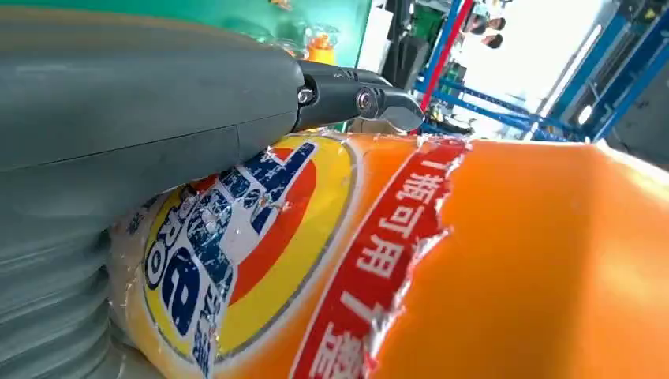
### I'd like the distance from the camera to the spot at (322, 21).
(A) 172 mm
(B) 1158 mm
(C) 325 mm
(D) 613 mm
(D) 613 mm

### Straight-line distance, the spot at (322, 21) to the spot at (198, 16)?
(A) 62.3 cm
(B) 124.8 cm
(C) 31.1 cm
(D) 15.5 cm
(C) 31.1 cm

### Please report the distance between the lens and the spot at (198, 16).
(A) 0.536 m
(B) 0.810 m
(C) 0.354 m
(C) 0.354 m

